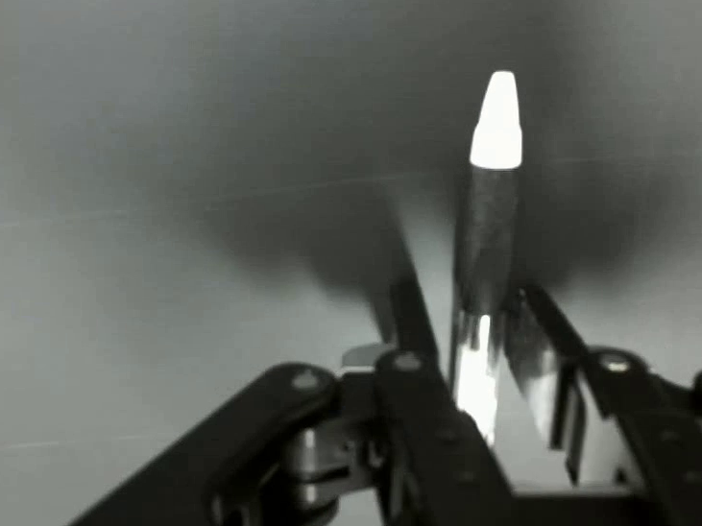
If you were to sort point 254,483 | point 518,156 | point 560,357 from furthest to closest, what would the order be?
point 518,156, point 560,357, point 254,483

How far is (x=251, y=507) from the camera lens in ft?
0.34

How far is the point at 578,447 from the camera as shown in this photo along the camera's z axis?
12.9cm

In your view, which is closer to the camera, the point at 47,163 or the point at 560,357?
the point at 560,357

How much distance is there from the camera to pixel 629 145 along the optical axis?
158mm

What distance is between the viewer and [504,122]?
0.15m

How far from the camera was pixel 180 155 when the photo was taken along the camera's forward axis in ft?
0.52

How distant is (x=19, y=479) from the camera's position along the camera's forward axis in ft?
0.63

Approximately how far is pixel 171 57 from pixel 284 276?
2.21 inches

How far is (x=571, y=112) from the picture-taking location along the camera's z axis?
0.509 feet

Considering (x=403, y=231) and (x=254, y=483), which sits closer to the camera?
(x=254, y=483)

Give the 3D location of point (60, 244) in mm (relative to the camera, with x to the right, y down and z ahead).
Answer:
(-69, -4, 166)

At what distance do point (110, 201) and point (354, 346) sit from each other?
0.07 metres

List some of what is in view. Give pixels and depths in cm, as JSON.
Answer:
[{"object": "pen", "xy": [494, 220], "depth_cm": 16.3}]

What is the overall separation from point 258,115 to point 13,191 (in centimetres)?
6.0

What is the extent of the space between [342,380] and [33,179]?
8.7cm

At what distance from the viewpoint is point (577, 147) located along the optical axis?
15.8 cm

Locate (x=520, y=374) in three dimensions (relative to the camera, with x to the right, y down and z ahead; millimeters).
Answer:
(39, 26, 162)
